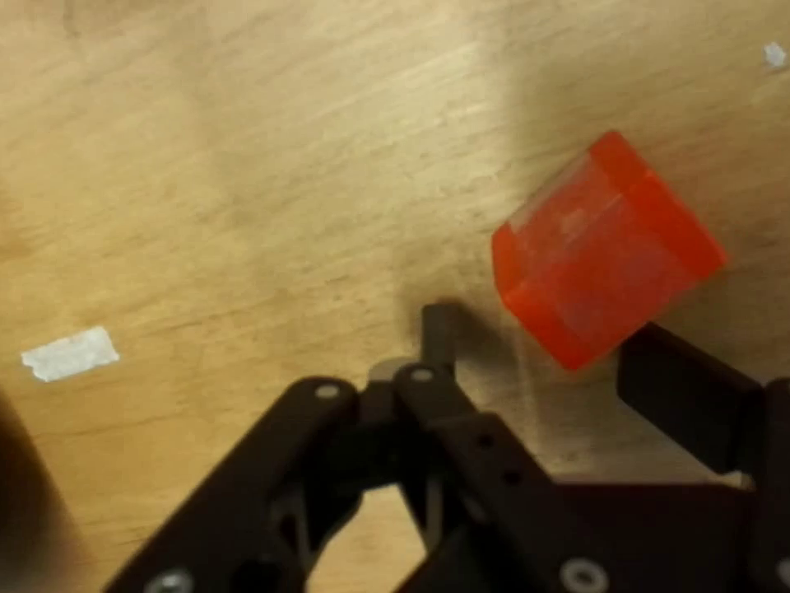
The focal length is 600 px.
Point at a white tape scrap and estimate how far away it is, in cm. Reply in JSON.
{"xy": [70, 354], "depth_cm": 20.8}
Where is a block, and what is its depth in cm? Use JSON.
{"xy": [604, 255], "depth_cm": 10.6}
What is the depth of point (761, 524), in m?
0.076
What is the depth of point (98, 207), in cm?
18.3
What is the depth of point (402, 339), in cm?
17.5
